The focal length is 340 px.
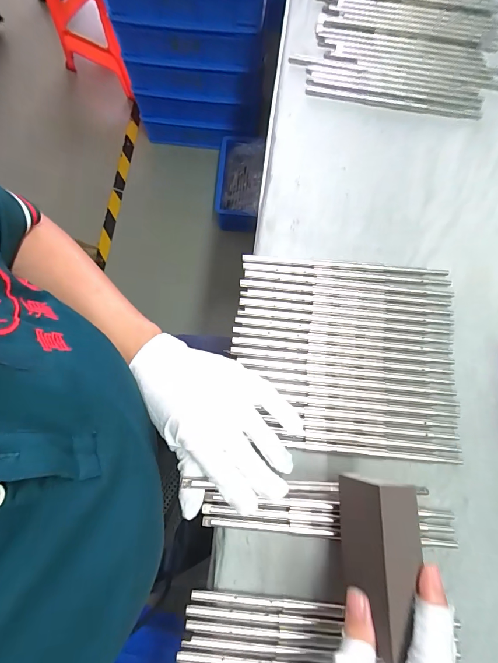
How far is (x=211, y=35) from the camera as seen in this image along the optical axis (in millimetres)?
906

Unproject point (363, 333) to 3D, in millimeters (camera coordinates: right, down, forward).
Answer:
(111, 2, 335)

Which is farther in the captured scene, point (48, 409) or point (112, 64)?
point (112, 64)

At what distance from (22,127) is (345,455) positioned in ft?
6.790

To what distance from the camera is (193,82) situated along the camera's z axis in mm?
1032

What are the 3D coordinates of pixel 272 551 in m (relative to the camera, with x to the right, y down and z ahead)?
(0.020, 0.185, 0.289)

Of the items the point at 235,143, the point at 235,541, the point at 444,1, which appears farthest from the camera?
the point at 235,143

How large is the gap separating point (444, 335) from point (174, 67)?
1.087 meters

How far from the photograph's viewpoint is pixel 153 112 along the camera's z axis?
1.158 meters

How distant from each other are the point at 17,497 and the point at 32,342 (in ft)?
0.259

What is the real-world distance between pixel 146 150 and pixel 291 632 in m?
1.396

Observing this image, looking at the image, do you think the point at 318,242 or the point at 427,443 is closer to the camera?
the point at 427,443

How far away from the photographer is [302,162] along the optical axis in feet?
1.279

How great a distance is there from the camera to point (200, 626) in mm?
266

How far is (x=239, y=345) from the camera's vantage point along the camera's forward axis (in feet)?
1.073

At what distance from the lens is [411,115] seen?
409 mm

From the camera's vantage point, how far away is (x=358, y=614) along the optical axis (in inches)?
8.61

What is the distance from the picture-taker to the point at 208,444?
0.823 feet

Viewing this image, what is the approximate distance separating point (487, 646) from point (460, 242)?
0.362 metres

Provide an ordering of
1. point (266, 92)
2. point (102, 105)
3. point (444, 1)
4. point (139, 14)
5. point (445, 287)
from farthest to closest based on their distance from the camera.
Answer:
point (102, 105)
point (266, 92)
point (139, 14)
point (444, 1)
point (445, 287)

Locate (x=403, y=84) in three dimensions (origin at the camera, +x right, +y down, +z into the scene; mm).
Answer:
(188, -301, 420)

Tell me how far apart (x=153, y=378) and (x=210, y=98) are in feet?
3.631

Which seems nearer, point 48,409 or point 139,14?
point 48,409
